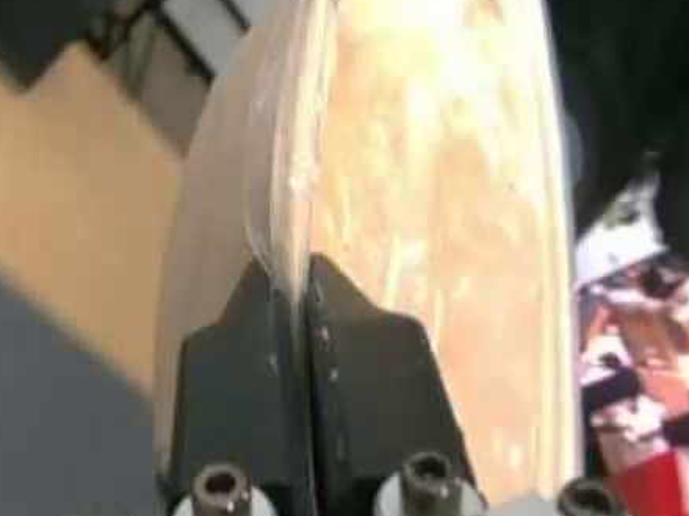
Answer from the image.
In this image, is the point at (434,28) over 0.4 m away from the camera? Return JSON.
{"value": false}
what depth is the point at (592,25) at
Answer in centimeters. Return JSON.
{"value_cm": 106.1}
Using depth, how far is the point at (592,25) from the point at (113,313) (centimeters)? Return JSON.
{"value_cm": 81.8}
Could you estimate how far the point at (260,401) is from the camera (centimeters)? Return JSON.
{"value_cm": 11.2}
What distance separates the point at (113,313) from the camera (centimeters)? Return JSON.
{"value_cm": 43.0}
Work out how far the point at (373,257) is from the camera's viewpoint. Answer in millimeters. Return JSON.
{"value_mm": 213}
